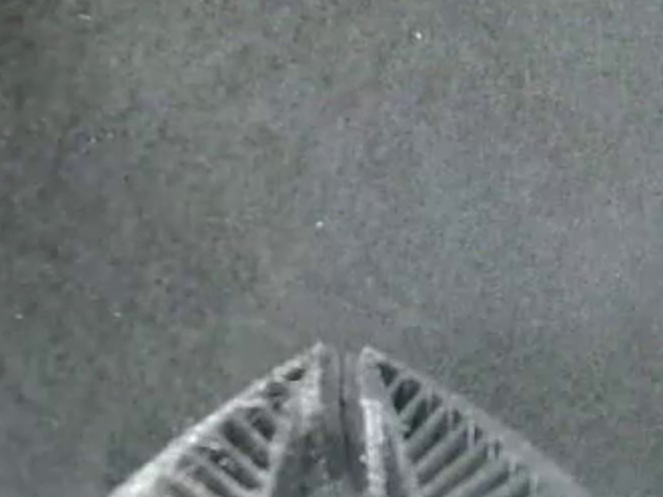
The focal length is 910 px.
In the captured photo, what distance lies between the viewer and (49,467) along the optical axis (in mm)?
155

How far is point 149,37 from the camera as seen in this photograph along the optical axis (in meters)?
0.168

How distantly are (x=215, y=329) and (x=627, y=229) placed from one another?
0.274ft

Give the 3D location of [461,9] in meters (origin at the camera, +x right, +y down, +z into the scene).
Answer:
(0.026, -0.047, 0.179)

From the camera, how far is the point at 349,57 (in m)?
0.174

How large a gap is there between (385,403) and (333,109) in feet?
0.226

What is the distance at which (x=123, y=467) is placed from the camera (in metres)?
0.156

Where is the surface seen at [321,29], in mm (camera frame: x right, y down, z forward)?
(-2, -42, 173)

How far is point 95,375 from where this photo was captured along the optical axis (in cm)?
15.8

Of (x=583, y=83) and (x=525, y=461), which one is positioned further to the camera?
(x=583, y=83)

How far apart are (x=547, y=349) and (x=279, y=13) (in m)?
0.082

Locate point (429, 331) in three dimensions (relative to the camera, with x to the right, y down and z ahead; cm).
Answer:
(1.8, 1.6, 16.9)

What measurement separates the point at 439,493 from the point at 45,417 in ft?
0.257

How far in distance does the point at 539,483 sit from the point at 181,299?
81mm

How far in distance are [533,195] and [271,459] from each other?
0.292ft

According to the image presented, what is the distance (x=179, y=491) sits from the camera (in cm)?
10.4

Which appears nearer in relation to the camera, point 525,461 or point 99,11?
point 525,461

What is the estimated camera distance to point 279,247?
0.166 meters

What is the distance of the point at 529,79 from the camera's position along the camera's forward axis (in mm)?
179

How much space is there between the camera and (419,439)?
11.4 centimetres

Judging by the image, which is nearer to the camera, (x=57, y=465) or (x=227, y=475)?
(x=227, y=475)

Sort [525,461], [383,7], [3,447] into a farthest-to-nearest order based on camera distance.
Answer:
[383,7], [3,447], [525,461]

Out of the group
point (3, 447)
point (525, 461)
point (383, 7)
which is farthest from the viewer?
point (383, 7)
